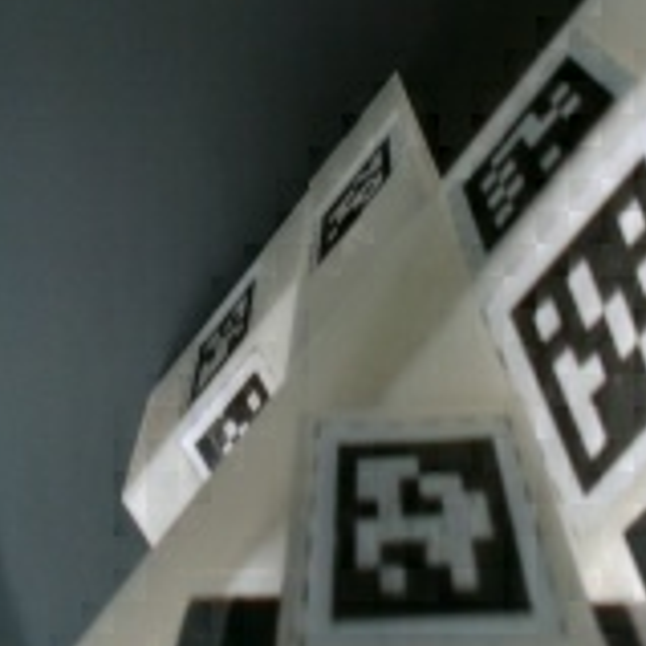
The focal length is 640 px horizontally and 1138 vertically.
Measured from the camera, the surface at (26, 469) is 209 mm away.
Measured from the camera, the surface at (67, 453) is 207 mm away.
Measured from the camera, the surface at (237, 318) is 175 mm away.
